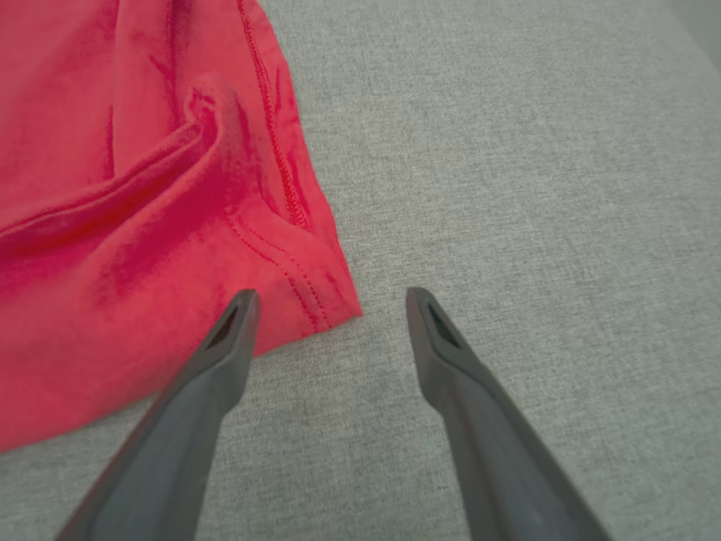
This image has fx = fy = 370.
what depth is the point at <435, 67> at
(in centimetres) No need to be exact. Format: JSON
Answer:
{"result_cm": 18}
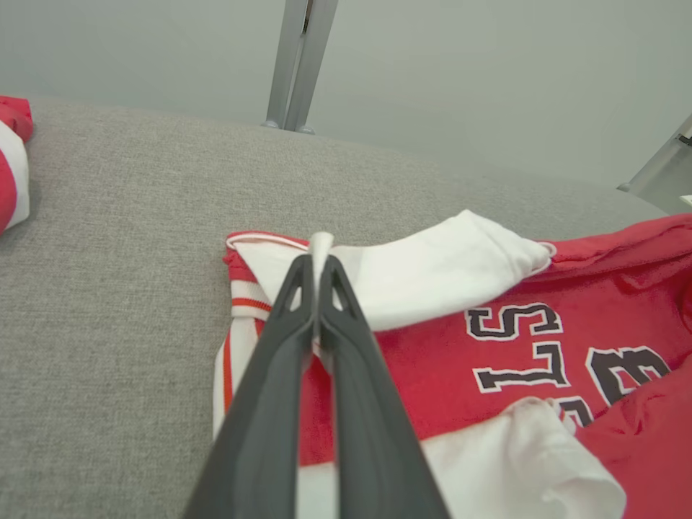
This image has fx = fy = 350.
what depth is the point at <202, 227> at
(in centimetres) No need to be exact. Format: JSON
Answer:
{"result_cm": 20}
